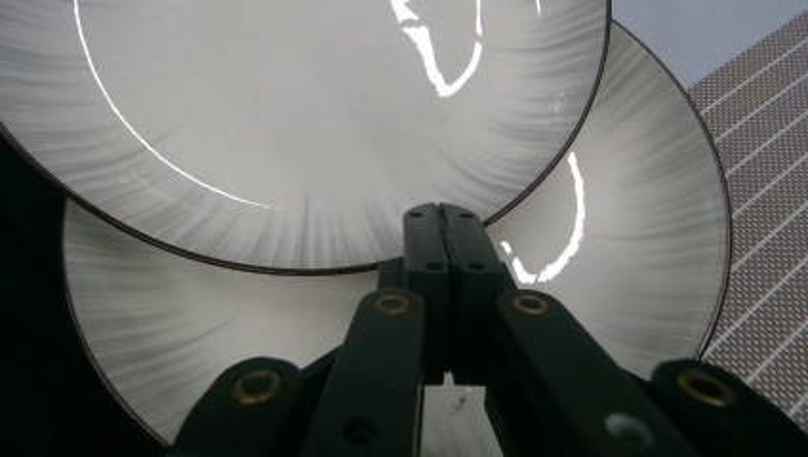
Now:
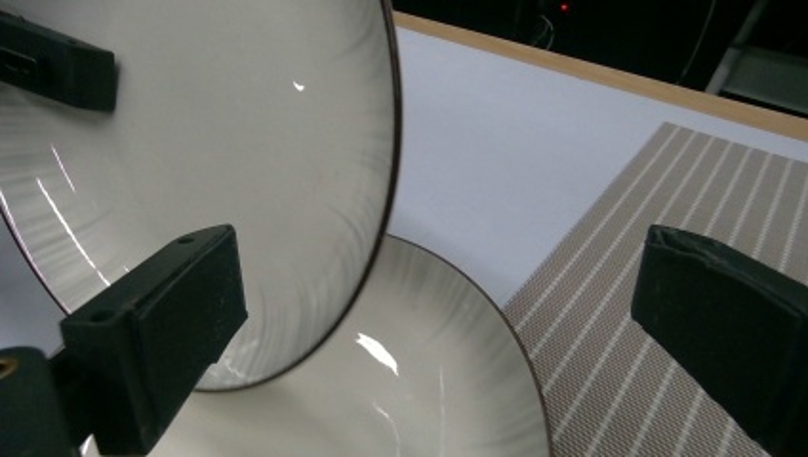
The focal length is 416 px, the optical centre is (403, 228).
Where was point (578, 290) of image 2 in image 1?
[750, 113]
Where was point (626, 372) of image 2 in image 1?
[788, 211]
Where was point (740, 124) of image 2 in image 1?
out of view
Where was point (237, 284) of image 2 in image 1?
on the gripper
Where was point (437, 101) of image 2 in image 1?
out of view
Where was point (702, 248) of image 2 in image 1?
on the gripper
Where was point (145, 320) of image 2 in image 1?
on the gripper
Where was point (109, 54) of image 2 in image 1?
moved
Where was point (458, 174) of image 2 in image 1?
out of view
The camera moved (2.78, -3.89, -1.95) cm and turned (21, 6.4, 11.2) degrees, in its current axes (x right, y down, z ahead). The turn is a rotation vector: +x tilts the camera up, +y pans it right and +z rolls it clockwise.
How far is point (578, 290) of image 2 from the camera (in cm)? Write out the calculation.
In image 1: (750, 113)
Lens distortion: small
Without the rotation = (750, 113) rotated by (-21, -6.4, -11.2) degrees = (651, 218)
Disparity in x = 651 - 578 = 73 px
Pixels from centre = 651 - 403 = 248 px
Depth = (focal length * move right - pixels from centre * move ahead) / disparity = (416 * 2.78 - 248 * (-1.95)) / 73 = (1156.48 - (-483.6)) / 73 = 1640.08 / 73 = 22.5 cm
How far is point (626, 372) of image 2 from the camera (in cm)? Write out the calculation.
In image 1: (788, 211)
Lens distortion: small
Without the rotation = (788, 211) rotated by (-21, -6.4, -11.2) degrees = (721, 295)
Disparity in x = 721 - 626 = 95 px
Pixels from centre = 721 - 403 = 318 px
Depth = (focal length * move right - pixels from centre * move ahead) / disparity = (416 * 2.78 - 318 * (-1.95)) / 95 = (1156.48 - (-620.1)) / 95 = 1776.58 / 95 = 18.7 cm
